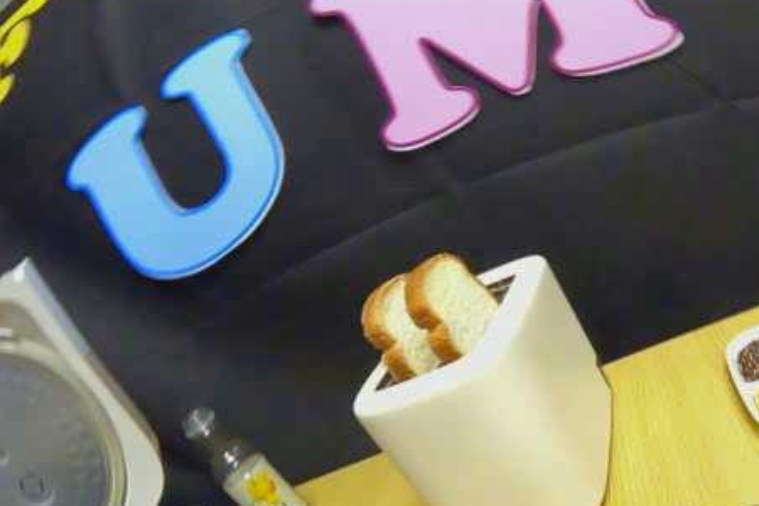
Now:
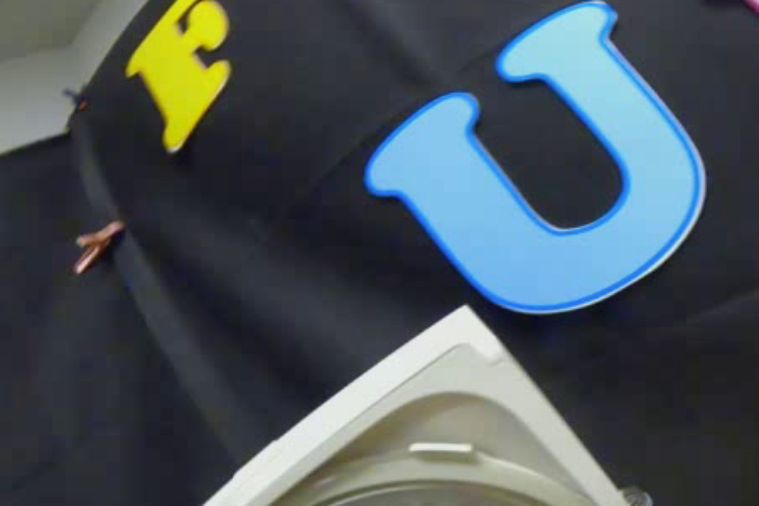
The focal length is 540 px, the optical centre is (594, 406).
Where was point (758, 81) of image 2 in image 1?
[331, 84]
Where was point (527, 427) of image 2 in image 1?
[39, 324]
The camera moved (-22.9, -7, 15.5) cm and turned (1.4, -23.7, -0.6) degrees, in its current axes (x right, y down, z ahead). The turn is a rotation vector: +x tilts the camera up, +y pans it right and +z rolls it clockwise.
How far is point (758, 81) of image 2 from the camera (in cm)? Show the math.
Match in image 1: (331, 84)
Lens distortion: too large to triangulate
Depth: about 38.5 cm
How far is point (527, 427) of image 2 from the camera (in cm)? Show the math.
Match in image 1: (39, 324)
Lens distortion: too large to triangulate
Depth: about 19.8 cm
